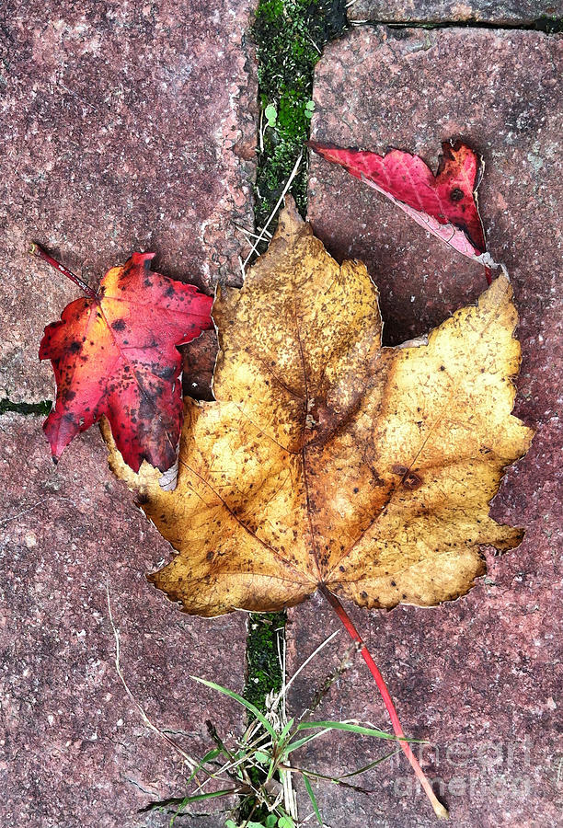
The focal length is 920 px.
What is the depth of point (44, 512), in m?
0.316
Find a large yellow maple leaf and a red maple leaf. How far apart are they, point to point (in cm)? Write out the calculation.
Large yellow maple leaf: pixel (336, 443), depth ≈ 27.3 cm
Red maple leaf: pixel (122, 359), depth ≈ 28.4 cm
Offset in the image plane ≈ 7.0 cm
Depth offset = 28.4 - 27.3 = 1.1 cm
Straight-line distance = √(offset in the image plane² + depth offset²) = √(7.0² + 1.1²) = 7.1 cm
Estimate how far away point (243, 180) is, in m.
0.298
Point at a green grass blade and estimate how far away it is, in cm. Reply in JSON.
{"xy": [350, 729], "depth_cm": 28.6}
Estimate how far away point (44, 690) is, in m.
0.319
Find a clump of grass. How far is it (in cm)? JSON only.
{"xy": [267, 763], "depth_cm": 30.7}
